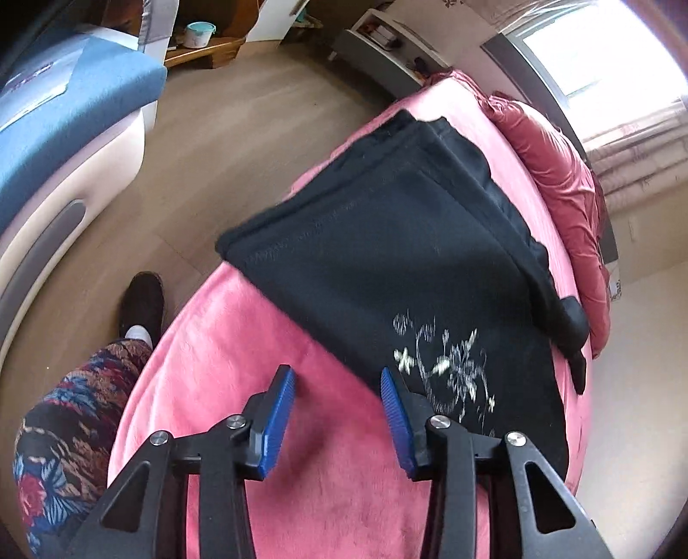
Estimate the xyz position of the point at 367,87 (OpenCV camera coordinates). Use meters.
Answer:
(0.169, -1.248, 1.182)

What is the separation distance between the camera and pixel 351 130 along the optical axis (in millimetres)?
970

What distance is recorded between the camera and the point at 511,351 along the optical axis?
0.760ft

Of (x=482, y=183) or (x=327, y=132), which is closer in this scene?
(x=482, y=183)

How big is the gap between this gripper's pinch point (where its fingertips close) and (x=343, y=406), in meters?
0.027

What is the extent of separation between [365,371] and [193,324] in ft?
0.319

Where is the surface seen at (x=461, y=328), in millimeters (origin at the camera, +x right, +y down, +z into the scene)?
(97, 22, 194)

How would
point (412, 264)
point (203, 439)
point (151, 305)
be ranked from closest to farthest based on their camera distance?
point (203, 439), point (412, 264), point (151, 305)

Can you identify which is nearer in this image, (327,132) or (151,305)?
(151,305)

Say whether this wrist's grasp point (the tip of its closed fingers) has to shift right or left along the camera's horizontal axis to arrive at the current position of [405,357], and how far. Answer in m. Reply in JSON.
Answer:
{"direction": "right", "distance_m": 0.042}

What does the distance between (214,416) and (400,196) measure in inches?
7.72

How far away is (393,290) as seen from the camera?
0.551 feet

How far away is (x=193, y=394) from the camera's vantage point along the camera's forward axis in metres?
0.108

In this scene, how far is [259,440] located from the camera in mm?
67

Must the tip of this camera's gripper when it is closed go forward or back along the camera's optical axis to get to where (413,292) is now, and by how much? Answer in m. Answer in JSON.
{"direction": "forward", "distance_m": 0.045}

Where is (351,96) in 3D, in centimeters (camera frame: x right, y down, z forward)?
(6.9, -104.6, 106.8)

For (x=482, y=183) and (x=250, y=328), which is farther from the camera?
(x=482, y=183)

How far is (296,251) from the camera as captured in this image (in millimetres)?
148

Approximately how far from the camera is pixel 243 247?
0.137m

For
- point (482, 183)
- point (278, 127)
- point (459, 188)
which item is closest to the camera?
point (459, 188)

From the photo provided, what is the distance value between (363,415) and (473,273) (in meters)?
0.154

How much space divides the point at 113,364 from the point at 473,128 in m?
0.776

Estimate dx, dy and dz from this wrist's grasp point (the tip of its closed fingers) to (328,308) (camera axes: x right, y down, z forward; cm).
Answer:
(-0.5, -3.0, 1.6)

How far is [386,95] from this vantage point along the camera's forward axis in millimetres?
1157

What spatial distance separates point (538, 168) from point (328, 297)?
43.51 inches

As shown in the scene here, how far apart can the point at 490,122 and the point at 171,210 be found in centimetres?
102.8

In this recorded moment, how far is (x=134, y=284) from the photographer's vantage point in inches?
17.22
